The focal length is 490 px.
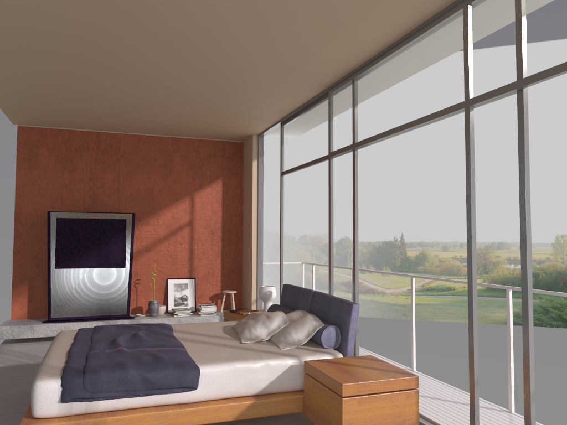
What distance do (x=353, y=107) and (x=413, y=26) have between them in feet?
4.00

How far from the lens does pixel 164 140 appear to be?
8.07 metres

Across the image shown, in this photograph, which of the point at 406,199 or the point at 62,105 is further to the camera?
the point at 406,199

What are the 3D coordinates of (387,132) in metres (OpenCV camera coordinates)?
(0.92, -0.70, 4.32)

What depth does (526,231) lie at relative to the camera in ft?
9.58

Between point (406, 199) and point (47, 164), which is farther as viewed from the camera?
point (406, 199)

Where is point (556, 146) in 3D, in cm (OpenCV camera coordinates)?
(1202, -291, 2160)

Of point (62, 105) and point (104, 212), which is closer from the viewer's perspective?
point (62, 105)

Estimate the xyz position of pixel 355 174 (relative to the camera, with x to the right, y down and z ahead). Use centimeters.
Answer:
(73, -38, 496)

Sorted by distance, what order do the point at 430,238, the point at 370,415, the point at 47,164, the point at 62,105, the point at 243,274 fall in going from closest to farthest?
the point at 370,415
the point at 62,105
the point at 47,164
the point at 243,274
the point at 430,238

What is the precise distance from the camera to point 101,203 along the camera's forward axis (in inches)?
303

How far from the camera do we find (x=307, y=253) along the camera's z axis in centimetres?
2519

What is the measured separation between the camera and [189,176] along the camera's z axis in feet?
26.8

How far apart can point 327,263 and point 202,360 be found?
2142cm

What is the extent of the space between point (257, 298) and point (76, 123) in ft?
12.5

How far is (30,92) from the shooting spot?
18.7ft

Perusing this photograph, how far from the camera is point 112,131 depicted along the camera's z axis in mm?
7793

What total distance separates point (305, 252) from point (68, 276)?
18.7 metres

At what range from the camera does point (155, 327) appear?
4.74 metres

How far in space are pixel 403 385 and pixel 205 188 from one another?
5690 mm

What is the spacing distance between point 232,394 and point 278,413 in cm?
36

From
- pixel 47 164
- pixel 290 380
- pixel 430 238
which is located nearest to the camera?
pixel 290 380

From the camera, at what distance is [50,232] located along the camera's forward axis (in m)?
7.05
